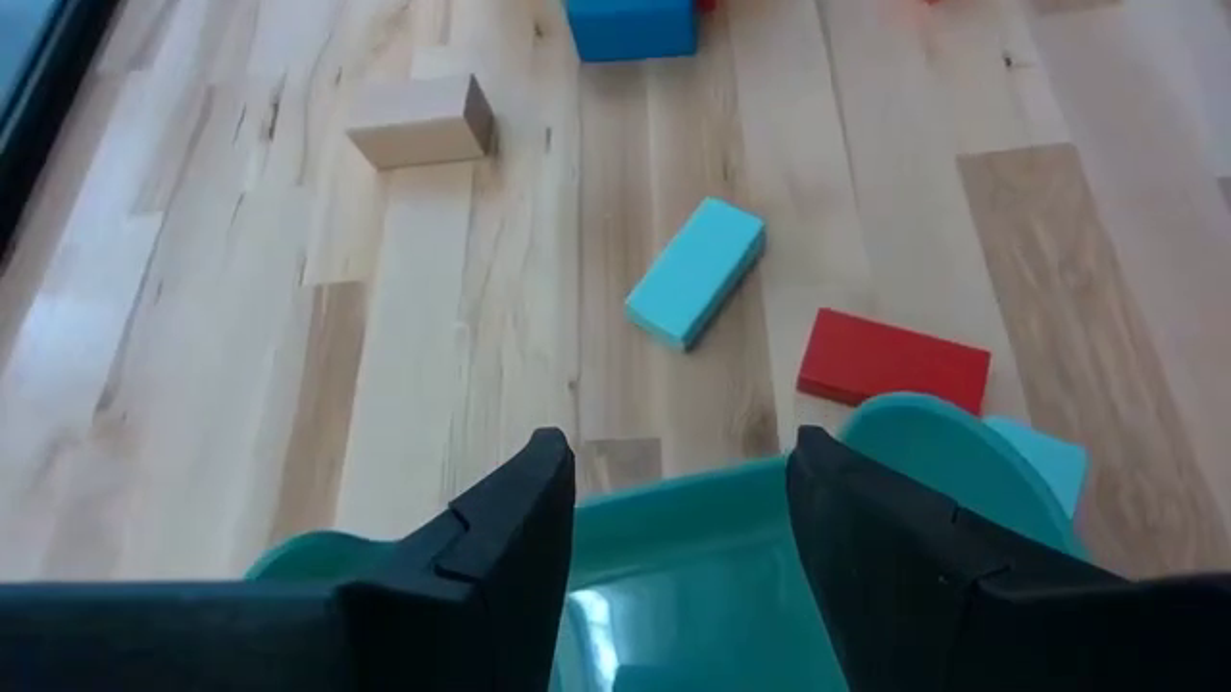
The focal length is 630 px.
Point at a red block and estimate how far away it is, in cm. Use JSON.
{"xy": [870, 358], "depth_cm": 22.0}
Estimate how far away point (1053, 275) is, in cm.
23.5
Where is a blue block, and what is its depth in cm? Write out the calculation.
Location: (712, 252)
Edge pixels: (650, 334), (741, 212)
Apparent size = √((741 - 650)² + (334 - 212)²) = 152 px
True size ≈ 6.2 cm
Depth = focal length · true size / apparent size = 630 · 6.2 / 152 = 25.7 cm
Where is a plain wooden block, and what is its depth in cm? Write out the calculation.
Location: (420, 118)
Edge pixels: (348, 130), (491, 114)
Apparent size = √((491 - 348)² + (130 - 114)²) = 144 px
True size ≈ 6.7 cm
Depth = focal length · true size / apparent size = 630 · 6.7 / 144 = 29.3 cm
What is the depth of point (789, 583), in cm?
20.6
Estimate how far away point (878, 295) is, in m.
0.244
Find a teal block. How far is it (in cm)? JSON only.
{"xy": [1053, 454], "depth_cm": 18.2}
